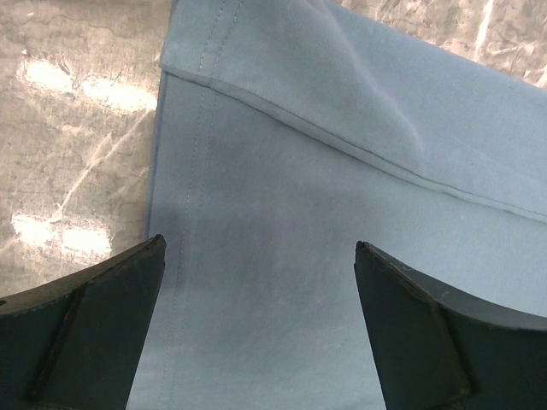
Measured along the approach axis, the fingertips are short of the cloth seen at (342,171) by 5.7 cm.
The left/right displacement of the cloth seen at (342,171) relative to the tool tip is 4.5 cm right.
